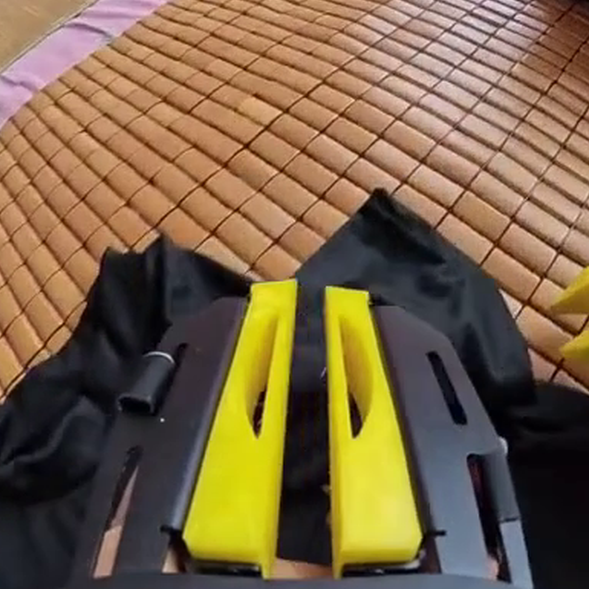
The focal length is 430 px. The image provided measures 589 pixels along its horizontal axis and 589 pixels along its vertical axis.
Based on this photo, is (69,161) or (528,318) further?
(69,161)

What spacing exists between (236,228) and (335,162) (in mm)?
96

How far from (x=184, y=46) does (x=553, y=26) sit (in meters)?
0.424

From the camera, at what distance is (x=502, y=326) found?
0.257m

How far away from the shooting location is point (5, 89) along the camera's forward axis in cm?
47.2

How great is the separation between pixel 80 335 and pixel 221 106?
0.786ft

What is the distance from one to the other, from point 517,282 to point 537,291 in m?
0.016

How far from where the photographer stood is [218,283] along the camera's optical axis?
0.986ft

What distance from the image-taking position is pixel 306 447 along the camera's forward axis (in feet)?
0.799

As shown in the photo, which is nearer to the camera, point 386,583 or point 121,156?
point 386,583

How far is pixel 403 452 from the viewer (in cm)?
7.6

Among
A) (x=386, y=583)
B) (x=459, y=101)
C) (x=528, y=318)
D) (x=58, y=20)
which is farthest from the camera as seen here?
(x=58, y=20)

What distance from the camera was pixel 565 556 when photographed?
7.72 inches

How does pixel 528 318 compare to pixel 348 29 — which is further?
pixel 348 29

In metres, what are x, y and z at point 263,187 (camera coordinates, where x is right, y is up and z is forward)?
(-0.025, 0.084, 0.333)

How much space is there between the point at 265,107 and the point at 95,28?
34.1 centimetres

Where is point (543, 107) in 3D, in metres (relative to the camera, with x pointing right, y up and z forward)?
(0.228, 0.171, 0.332)

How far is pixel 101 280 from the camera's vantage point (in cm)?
30.0

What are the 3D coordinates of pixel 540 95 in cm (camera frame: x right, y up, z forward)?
(23.2, 18.8, 33.9)

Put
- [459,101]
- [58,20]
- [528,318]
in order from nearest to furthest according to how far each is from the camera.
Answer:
[528,318] → [459,101] → [58,20]

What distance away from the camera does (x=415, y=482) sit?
70 mm

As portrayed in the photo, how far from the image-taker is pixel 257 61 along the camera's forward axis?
39.9 centimetres

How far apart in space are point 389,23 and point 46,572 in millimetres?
582
